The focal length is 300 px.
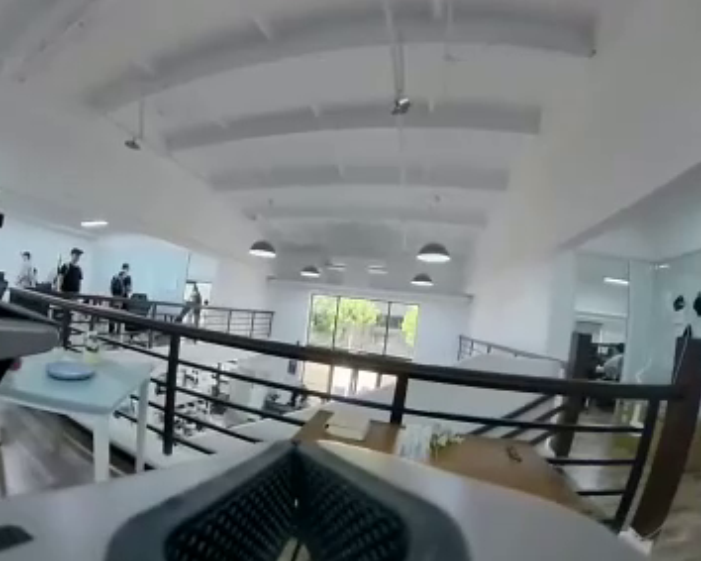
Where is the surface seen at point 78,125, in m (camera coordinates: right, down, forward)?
(-3.857, -2.336, 3.028)

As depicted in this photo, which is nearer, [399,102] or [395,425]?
[395,425]

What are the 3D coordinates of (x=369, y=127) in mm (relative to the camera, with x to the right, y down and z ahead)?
(284, -1999, 3743)

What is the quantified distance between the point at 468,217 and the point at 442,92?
3257 mm

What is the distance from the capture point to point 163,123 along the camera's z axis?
12.388 ft

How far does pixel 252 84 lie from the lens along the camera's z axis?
10.248 ft

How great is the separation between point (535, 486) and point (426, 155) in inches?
178.81

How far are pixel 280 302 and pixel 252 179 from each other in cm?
255.9

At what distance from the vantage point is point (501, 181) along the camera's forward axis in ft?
15.703

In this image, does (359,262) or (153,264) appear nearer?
(153,264)

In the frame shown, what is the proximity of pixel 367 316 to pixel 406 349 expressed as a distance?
112.7 centimetres

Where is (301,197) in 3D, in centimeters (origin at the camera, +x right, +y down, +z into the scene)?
(-95.8, -169.4, 591.3)

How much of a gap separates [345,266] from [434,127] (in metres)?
3.379

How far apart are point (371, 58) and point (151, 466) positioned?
4037mm

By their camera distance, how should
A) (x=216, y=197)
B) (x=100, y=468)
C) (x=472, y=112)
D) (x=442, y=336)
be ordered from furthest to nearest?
(x=442, y=336), (x=216, y=197), (x=472, y=112), (x=100, y=468)

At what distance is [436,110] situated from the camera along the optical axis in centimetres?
354.6

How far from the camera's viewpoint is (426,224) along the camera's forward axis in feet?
20.697

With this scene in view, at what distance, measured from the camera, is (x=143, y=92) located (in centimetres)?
270.3

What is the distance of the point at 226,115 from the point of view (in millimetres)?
3754

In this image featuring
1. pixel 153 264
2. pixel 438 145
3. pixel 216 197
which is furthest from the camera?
pixel 216 197

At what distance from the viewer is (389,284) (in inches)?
249.25

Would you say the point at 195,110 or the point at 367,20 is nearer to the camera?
the point at 367,20

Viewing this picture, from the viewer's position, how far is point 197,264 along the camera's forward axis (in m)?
5.265
